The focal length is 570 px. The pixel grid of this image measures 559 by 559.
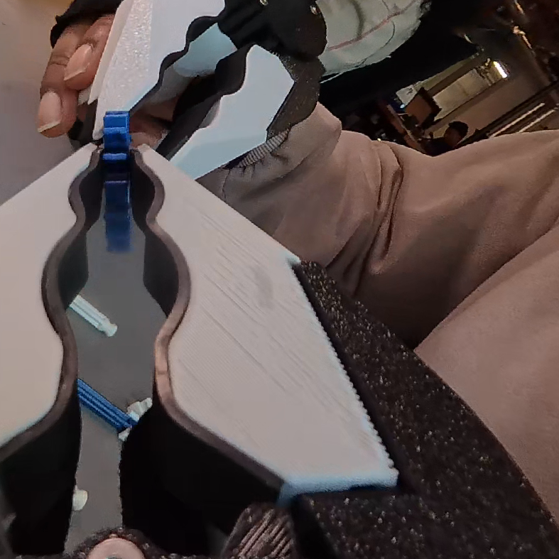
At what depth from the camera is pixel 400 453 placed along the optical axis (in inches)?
2.99

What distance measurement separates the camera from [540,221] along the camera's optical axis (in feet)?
1.394

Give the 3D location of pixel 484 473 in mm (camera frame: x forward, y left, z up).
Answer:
(77, -21, -21)

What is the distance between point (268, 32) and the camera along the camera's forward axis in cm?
22.9

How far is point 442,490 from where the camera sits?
0.073 meters

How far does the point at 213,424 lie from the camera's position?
73mm

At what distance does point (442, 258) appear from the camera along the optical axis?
446mm

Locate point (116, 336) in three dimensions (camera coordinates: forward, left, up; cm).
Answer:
(24.4, 7.2, -2.4)

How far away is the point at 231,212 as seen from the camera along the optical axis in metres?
0.110

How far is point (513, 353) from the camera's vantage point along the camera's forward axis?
0.347 meters

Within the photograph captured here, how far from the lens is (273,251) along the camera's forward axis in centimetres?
10.3
